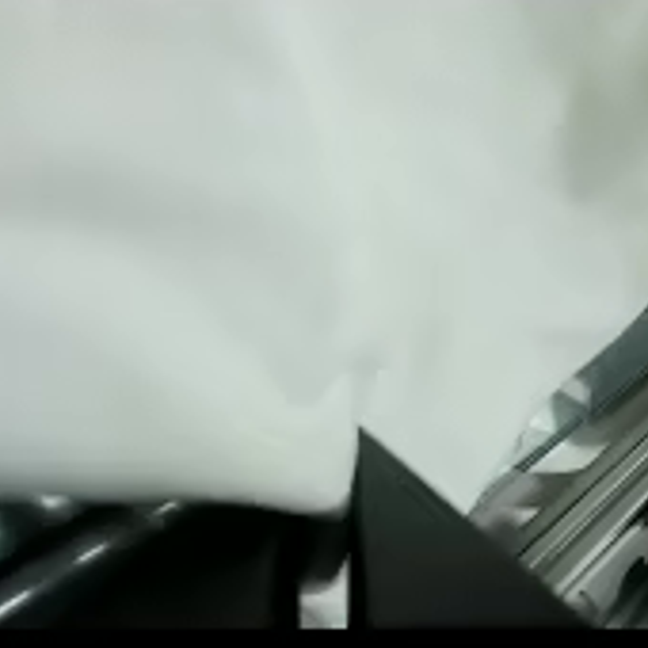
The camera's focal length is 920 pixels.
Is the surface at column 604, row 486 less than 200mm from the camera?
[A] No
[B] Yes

[A]

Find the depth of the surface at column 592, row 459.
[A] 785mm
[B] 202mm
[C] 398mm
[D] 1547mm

[C]

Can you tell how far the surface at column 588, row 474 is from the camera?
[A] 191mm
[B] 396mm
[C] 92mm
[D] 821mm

[B]

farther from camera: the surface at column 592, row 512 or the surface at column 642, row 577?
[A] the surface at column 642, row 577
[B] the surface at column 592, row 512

[A]

